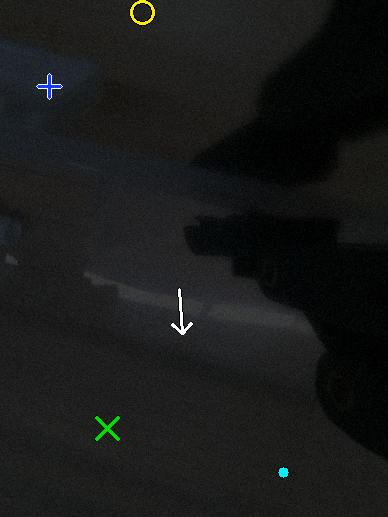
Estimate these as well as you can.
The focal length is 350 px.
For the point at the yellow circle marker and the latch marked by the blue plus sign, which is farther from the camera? The point at the yellow circle marker.
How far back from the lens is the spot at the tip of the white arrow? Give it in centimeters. 18.7 cm.
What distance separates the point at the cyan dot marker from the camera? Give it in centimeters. 18.5 cm.
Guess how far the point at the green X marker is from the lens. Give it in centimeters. 19.5 cm.
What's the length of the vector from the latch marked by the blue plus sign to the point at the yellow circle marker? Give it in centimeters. 8.7 cm.
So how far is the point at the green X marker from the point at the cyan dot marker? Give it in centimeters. 9.6 cm.
